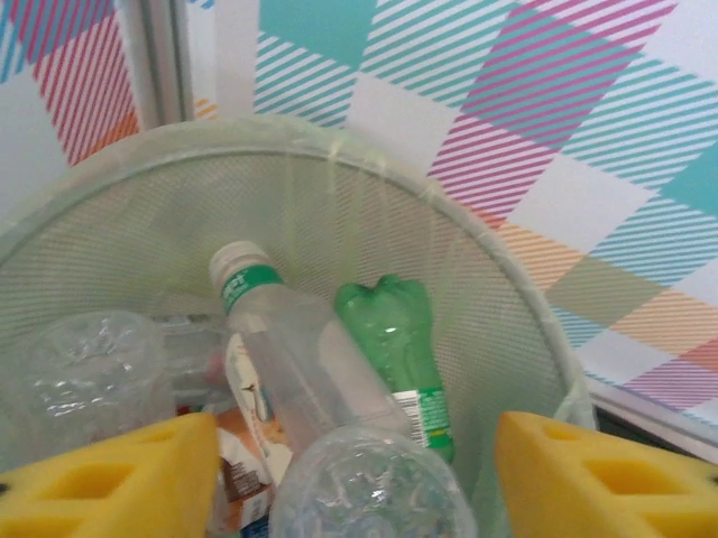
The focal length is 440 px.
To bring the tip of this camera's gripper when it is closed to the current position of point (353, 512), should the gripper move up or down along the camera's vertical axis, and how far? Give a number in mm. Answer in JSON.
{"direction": "down", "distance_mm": 40}

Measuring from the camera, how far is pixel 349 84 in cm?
36.7

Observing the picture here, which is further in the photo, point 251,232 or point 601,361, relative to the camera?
point 601,361

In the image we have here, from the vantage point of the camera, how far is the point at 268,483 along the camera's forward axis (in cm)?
22.6

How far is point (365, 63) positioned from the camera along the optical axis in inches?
13.71

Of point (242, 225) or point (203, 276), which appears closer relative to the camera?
point (242, 225)

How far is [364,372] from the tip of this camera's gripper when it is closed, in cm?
12.8

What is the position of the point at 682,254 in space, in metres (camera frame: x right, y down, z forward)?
(0.298, -0.014, 0.394)

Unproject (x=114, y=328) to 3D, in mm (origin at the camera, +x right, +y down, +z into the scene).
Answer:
(-102, 25, 188)

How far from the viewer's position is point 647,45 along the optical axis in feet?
0.924

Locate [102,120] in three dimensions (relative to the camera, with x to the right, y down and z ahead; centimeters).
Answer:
(-20.8, -12.5, 36.2)

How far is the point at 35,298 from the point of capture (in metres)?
0.193

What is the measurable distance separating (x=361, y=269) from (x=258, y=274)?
7.3cm

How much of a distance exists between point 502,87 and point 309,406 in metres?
0.272

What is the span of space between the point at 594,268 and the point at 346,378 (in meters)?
0.336

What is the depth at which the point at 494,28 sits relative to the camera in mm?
301

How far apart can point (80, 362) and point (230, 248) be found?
12.4 centimetres

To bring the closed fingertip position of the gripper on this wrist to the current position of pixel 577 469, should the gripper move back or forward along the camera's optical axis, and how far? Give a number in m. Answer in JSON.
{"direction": "back", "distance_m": 0.027}

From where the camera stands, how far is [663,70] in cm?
29.0

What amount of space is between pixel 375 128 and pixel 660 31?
0.210 m

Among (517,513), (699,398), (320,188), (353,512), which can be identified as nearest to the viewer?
(517,513)

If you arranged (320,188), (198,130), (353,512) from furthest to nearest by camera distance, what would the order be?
(320,188) > (198,130) > (353,512)

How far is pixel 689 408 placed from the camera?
0.564m

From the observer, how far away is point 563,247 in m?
0.429

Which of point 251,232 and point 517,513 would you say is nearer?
point 517,513

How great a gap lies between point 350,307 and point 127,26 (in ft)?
0.943

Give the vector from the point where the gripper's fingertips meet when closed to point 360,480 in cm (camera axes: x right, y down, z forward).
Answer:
(0.2, 3.2, 4.8)
